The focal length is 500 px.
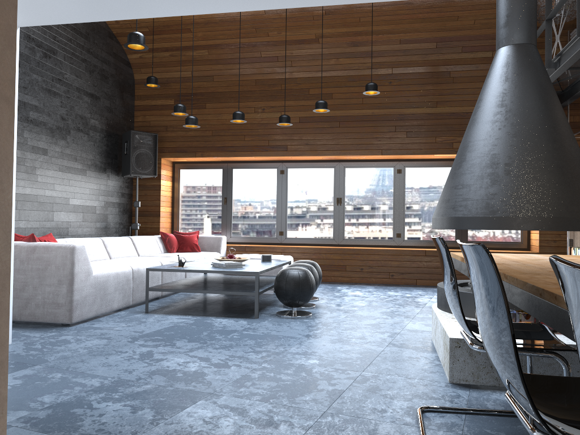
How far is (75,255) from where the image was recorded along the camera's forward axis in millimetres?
4157

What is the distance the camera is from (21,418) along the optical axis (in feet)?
7.16

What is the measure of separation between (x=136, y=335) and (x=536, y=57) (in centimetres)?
361

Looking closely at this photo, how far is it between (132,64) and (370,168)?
4.27 m

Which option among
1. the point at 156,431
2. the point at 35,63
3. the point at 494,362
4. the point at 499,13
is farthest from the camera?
the point at 35,63

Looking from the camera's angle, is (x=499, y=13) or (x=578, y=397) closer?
(x=578, y=397)

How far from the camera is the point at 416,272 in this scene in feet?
24.7

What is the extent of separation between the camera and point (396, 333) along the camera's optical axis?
160 inches

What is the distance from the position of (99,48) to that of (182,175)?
94.7 inches

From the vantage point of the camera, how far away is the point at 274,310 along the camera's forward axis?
5105 mm

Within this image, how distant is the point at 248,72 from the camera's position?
8.06 metres

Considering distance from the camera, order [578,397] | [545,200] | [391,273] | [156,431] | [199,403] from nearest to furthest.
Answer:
1. [578,397]
2. [156,431]
3. [199,403]
4. [545,200]
5. [391,273]

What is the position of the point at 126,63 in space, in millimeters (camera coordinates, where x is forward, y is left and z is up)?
(8169, 2667, 2484)

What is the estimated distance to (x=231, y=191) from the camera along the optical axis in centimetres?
859

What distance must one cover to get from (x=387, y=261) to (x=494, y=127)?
4.30 meters

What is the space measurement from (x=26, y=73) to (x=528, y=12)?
5357 millimetres

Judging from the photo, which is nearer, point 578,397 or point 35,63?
point 578,397

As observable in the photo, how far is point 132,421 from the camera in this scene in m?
2.18

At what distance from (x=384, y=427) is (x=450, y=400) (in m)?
0.52

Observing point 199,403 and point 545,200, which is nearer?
point 199,403

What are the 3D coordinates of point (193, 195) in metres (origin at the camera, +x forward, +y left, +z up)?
(8.72, 1.68, 0.37)

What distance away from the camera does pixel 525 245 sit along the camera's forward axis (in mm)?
7662

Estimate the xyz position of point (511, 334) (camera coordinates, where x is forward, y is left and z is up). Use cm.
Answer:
(106, -47, -25)
